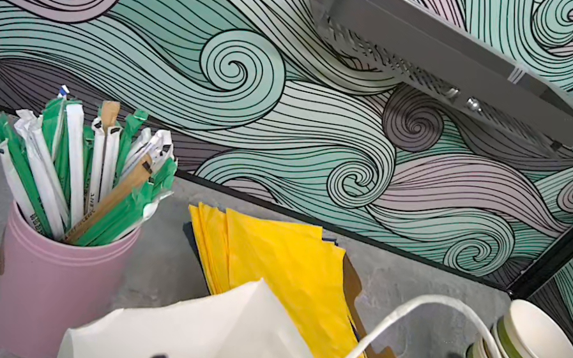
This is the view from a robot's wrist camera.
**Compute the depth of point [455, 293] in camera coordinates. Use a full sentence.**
The distance from the camera to point [455, 293] is 33.3 in.

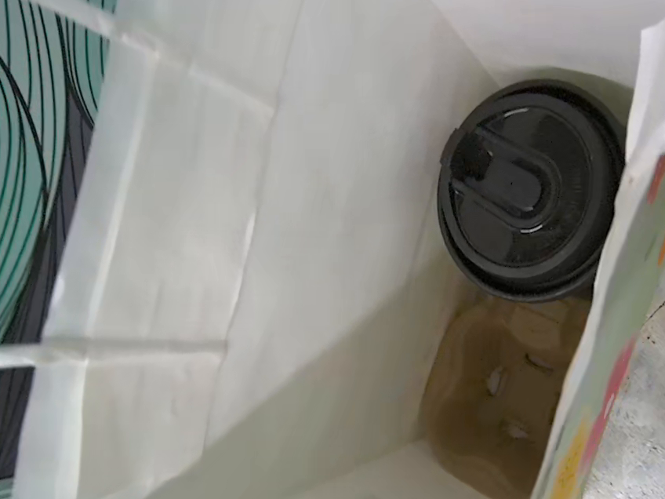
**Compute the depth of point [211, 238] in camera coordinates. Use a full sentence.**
The distance from the camera to point [211, 238] is 6.6 in.

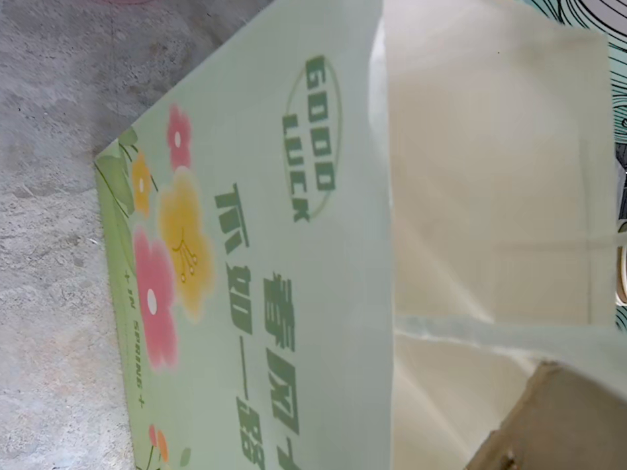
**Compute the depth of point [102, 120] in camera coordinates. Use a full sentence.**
The distance from the camera to point [102, 120] is 12.5 in.

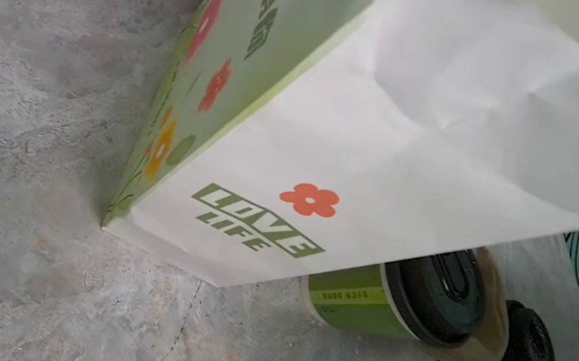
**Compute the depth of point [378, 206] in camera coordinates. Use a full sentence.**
The distance from the camera to point [378, 206] is 7.3 in.

